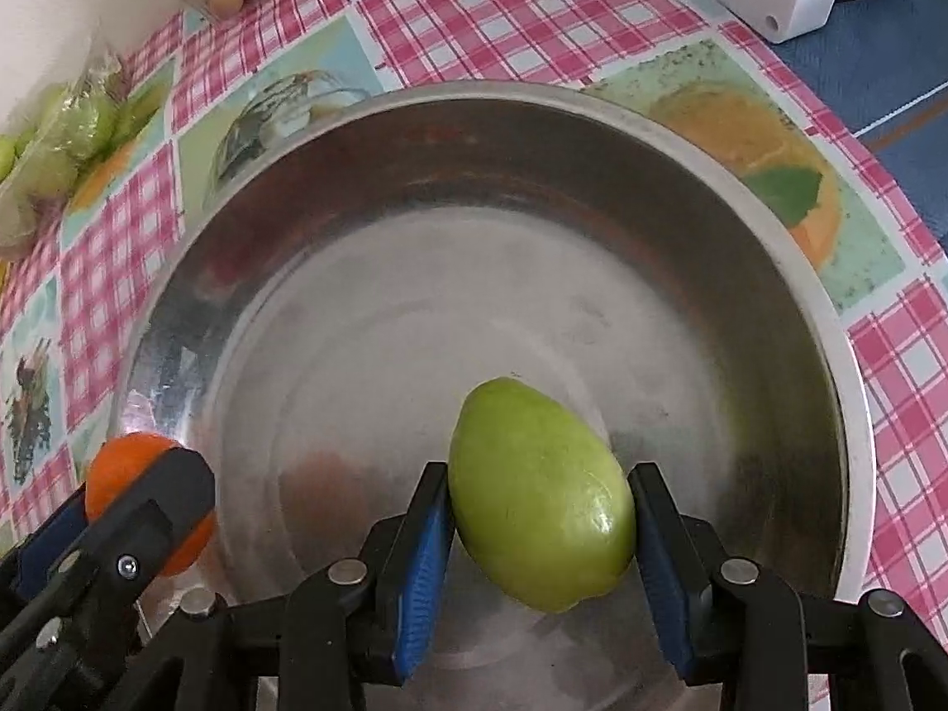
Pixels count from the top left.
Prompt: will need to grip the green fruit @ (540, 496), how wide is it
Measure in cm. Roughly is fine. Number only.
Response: 4

